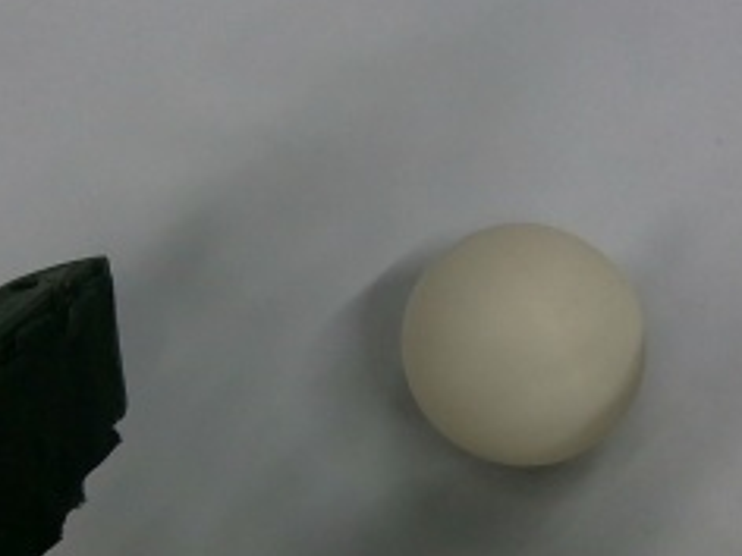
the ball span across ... 38mm
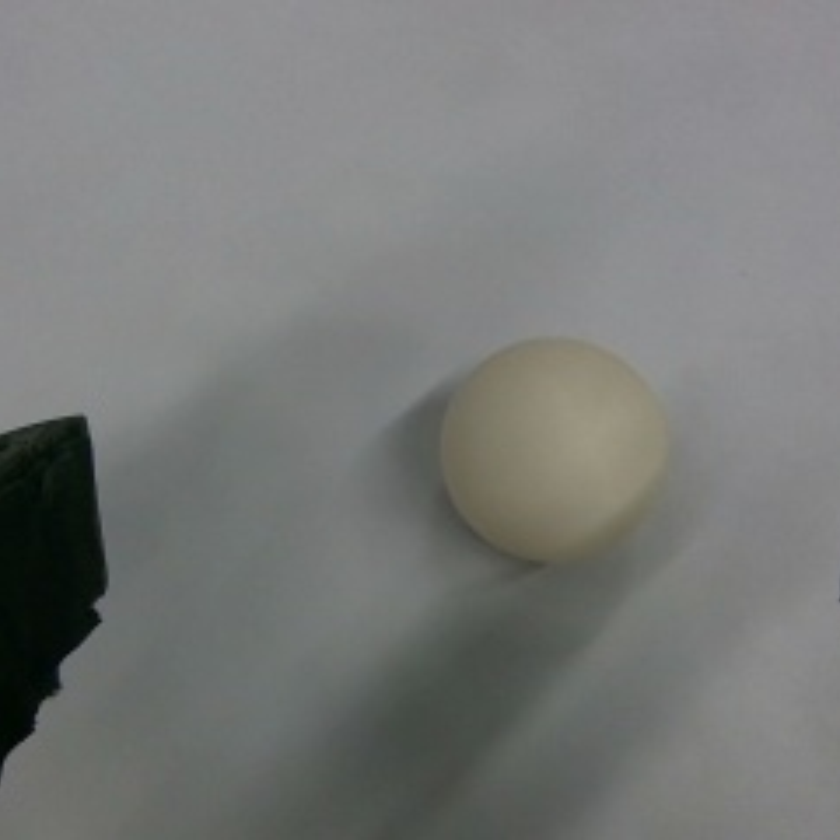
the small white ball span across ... 39mm
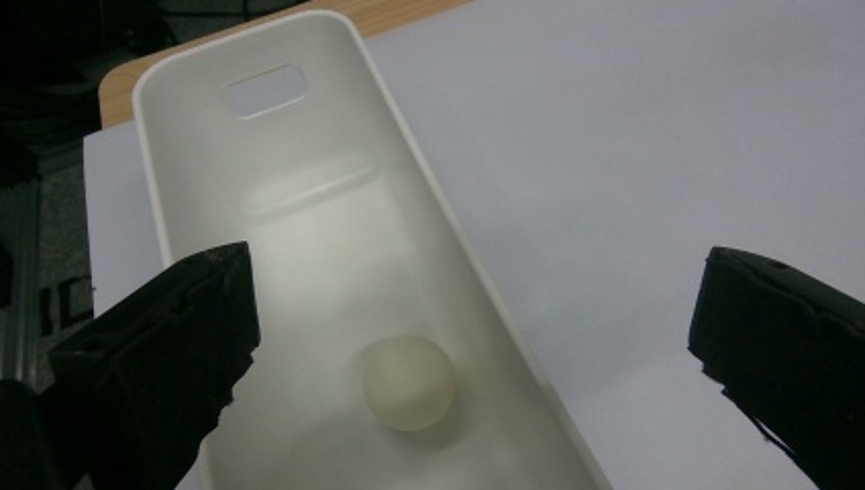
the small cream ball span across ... 43mm
